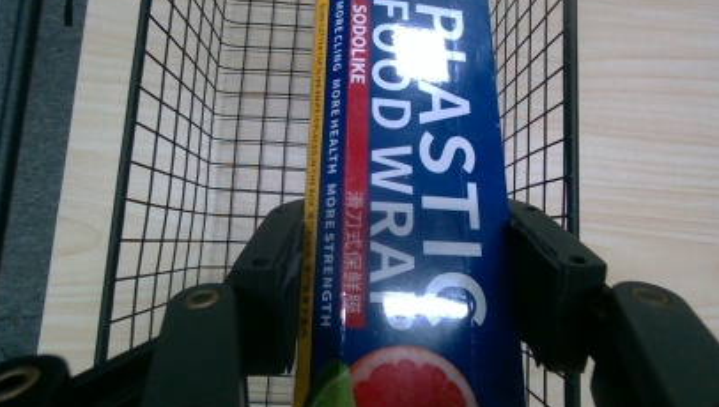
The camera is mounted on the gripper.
From where the picture was taken, the spot at x=556, y=15 is about 21.6 centimetres away.
In the comparison between the spot at x=629, y=151 and the spot at x=409, y=117, the closer to the camera is the spot at x=409, y=117.
Between the spot at x=502, y=84 and the spot at x=496, y=294, the lens is nearest to the spot at x=496, y=294.
In camera coordinates, the spot at x=245, y=94 has a depth of 20.5 centimetres.
The vector from the spot at x=502, y=84 to the spot at x=556, y=15 has a length of 5.4 centimetres.
